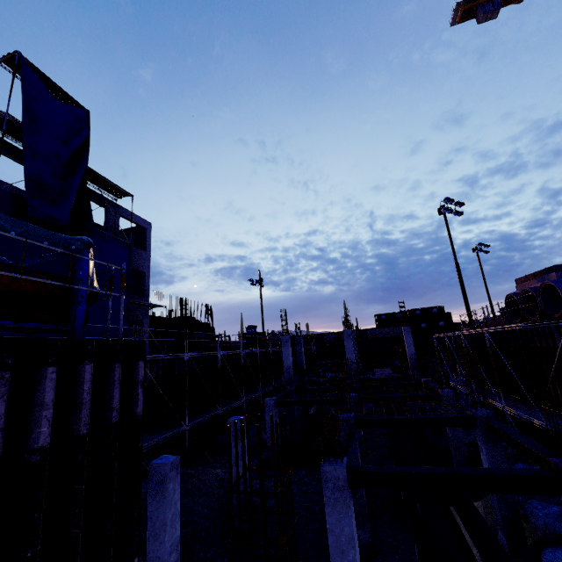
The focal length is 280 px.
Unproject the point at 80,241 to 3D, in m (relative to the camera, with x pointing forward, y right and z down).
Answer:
(4.84, -3.46, -0.67)

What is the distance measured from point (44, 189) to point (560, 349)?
2543 centimetres

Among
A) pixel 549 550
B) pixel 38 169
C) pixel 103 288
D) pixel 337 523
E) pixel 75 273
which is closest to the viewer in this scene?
pixel 75 273

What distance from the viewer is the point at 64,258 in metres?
15.4

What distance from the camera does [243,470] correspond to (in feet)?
8.59

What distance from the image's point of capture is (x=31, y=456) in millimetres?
3184

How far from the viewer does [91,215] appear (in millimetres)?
16641

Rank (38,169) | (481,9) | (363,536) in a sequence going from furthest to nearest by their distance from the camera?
(481,9) → (38,169) → (363,536)

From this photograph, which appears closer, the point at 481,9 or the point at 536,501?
the point at 536,501

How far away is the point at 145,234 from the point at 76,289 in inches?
868

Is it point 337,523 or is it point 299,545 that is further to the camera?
point 299,545

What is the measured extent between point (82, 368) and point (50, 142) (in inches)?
684

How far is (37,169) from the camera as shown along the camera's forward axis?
1435 centimetres

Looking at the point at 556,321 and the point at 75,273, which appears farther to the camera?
the point at 556,321

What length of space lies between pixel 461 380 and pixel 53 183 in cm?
3215

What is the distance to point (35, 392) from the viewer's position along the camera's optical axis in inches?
131

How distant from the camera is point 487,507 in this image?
19.5m

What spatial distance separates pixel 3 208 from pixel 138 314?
11.1 meters

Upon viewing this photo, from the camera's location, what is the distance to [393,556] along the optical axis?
10.2 m

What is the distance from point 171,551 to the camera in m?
7.67

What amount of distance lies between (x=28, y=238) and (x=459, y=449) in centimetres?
1868

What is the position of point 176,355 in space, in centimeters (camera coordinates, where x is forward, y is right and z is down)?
(1680, -627, 444)

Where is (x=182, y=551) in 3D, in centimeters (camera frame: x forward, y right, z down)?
(1072, -377, 1030)
